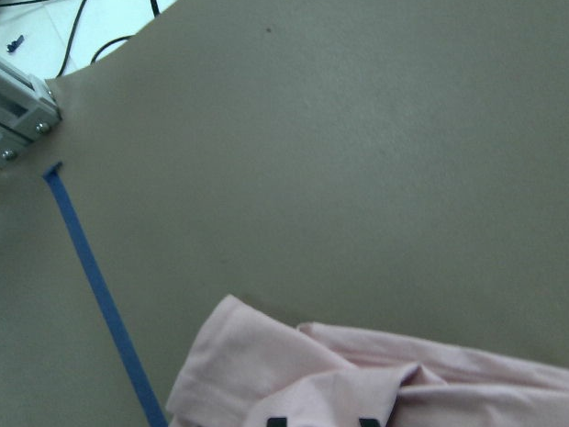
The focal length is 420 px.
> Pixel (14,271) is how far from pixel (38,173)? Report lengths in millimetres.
Pixel (14,271) lies at a distance from pixel (38,173) of about 75 millimetres.
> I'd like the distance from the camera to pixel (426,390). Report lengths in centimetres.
The z-distance from the camera to pixel (426,390) is 20.0 centimetres.
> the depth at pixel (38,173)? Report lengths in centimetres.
Measured from the camera, pixel (38,173) is 32.1 centimetres away.
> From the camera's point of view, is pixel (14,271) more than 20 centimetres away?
Yes
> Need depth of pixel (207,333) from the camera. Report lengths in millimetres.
Pixel (207,333) lies at roughly 229 millimetres from the camera.
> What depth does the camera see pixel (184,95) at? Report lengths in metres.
From where the picture was taken, pixel (184,95) is about 0.308 metres away.
